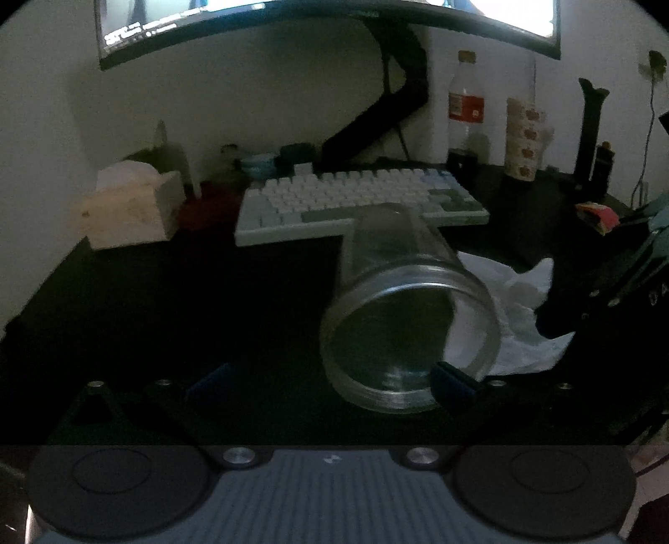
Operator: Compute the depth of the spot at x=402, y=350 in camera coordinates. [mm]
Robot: 200 mm.
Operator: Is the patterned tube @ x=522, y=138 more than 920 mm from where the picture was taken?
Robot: No.
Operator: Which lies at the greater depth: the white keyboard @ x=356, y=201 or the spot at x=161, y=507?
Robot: The white keyboard @ x=356, y=201.
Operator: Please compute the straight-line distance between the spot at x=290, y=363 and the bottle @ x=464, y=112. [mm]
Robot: 475 mm.
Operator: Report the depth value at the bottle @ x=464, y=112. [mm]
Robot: 424 mm.
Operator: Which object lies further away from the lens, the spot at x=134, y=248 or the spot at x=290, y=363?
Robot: The spot at x=134, y=248.
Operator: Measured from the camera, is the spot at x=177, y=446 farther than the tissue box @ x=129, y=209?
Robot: No.
